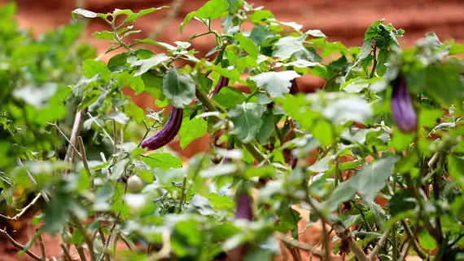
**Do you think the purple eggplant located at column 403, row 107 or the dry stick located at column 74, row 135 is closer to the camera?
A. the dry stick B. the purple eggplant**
B. the purple eggplant

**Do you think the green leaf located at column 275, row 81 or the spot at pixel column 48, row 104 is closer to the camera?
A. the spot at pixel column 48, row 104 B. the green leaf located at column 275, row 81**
A. the spot at pixel column 48, row 104

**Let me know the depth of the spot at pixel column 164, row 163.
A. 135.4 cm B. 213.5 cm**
B. 213.5 cm

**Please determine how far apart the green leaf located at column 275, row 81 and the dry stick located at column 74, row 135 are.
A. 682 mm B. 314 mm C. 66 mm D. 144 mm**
A. 682 mm

